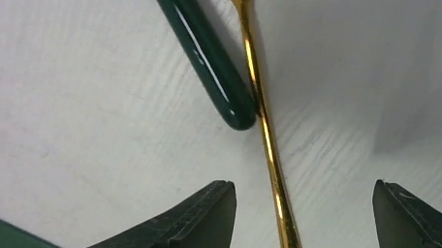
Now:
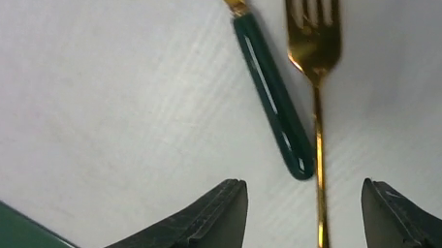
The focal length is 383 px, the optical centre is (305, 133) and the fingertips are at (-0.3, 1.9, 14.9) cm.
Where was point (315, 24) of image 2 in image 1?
out of view
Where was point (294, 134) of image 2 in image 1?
[226, 81]
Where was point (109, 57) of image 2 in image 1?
out of view
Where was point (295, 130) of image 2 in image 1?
[226, 76]
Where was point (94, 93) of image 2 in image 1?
out of view
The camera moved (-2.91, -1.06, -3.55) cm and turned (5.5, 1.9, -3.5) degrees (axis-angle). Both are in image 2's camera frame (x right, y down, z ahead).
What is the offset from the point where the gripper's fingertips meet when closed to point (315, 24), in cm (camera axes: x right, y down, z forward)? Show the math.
Same point in image 1: out of view, so can't triangulate
Estimated depth ~ 16.1 cm
Right of the camera = (x - centre x) * depth / focal length = (315 - 305) * 16.1 / 383 = 0.4 cm
Down from the camera = (y - centre y) * depth / focal length = (24 - 133) * 16.1 / 383 = -4.6 cm
From the fingertips = (right, down, depth) - fingertips = (0.4, -4.6, 16.1) - (-0.3, 1.9, 14.9) = (0.7, -6.5, 1.2) cm
Between the fingers? no
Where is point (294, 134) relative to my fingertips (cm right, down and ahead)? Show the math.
Same point in image 1: (226, 81)
Lens distortion: small
Without the rotation = (226, 81) rotated by (-5.5, -1.9, 3.5) degrees = (216, 113)
Shift in x = 216 - 294 = -78 px
Pixels from centre = 216 - 305 = -89 px
Depth = (focal length * move right - pixels from centre * move ahead) / shift = (383 * (-2.91) - (-89) * (-3.55)) / (-78) = (-1114.53 - 315.95) / (-78) = -1430.48 / (-78) = 18.3 cm
Right of the camera = (x - centre x) * depth / focal length = (294 - 305) * 18.3 / 383 = -0.5 cm
Down from the camera = (y - centre y) * depth / focal length = (134 - 133) * 18.3 / 383 = 0.0 cm
From the fingertips = (right, down, depth) - fingertips = (-0.5, 0.0, 18.3) - (-0.3, 1.9, 14.9) = (-0.2, -1.9, 3.4) cm
Between the fingers? no
